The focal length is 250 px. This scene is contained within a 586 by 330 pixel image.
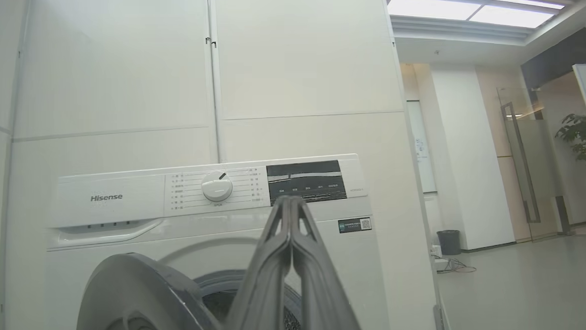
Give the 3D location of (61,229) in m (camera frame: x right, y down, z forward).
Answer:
(-0.407, 0.113, 0.409)

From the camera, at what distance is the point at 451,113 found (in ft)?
10.939

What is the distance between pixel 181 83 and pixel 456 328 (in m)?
1.894

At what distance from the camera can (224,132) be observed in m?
1.114

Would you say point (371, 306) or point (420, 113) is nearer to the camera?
point (371, 306)

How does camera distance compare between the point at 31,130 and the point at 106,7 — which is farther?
the point at 106,7

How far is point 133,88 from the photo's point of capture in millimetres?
1107

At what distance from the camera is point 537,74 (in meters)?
3.601

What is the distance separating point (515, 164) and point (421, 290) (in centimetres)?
332.1

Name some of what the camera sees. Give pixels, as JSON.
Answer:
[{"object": "control panel", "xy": [244, 185]}]

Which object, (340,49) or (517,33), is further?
(517,33)

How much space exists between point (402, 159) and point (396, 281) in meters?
0.570

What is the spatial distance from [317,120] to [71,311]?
105.9 cm

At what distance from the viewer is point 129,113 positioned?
1.082 metres

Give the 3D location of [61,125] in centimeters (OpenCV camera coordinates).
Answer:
(-100.3, -17.4, 102.5)

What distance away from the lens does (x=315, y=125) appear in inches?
47.04

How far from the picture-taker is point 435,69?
3.413m

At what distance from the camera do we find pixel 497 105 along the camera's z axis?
3.492 metres
